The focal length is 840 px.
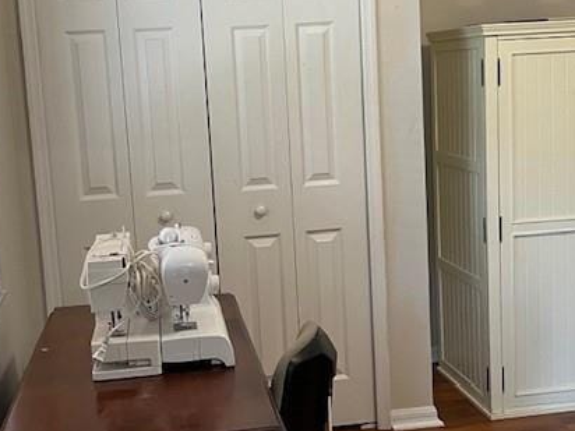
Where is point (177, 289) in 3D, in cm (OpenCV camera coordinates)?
(-23, 16, 180)

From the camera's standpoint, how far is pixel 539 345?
347cm

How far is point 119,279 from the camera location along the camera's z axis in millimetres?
1793

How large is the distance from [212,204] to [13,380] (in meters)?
1.11

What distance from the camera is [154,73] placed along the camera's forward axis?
10.1 feet

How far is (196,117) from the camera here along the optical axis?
3113 mm

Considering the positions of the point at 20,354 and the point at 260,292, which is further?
the point at 260,292

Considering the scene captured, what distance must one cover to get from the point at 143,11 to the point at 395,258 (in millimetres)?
1346

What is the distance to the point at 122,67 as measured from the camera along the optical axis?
304 cm

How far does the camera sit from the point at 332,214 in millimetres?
3267

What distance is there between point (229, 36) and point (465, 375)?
71.9 inches

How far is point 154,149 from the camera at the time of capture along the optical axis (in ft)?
10.2

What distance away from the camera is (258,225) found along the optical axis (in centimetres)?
322

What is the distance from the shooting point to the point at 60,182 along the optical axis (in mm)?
3053

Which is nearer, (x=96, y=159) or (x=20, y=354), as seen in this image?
(x=20, y=354)

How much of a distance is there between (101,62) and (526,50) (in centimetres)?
161

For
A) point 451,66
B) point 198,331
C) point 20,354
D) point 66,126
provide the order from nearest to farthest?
point 198,331 → point 20,354 → point 66,126 → point 451,66

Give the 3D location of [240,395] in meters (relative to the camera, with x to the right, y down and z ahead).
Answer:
(-0.09, 0.35, 1.66)

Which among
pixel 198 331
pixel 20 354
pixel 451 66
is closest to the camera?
pixel 198 331

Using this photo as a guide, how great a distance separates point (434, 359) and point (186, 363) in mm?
2553

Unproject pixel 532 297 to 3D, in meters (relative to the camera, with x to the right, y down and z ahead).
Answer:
(0.99, 0.33, 3.43)

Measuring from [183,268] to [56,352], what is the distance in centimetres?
45

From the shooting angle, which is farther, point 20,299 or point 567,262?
point 567,262
